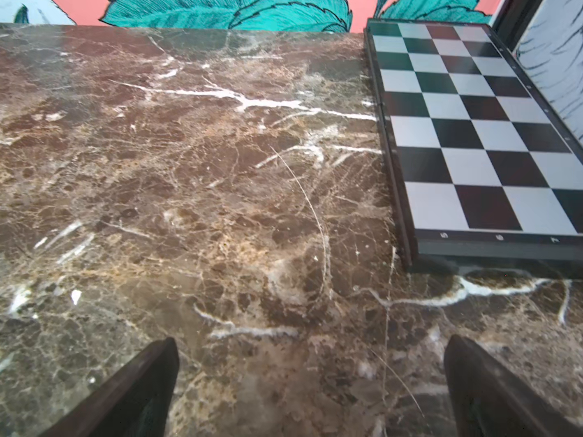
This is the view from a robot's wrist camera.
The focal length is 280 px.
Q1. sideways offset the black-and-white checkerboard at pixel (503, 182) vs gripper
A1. 12.8 cm to the right or so.

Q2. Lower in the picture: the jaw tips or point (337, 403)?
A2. In the picture, point (337, 403) appears lower than the jaw tips.

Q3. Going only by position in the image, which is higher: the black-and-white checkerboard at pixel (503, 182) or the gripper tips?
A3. In the image, the black-and-white checkerboard at pixel (503, 182) appears higher than the gripper tips.

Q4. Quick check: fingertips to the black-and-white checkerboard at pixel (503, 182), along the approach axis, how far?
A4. About 10.5 cm along the axis.

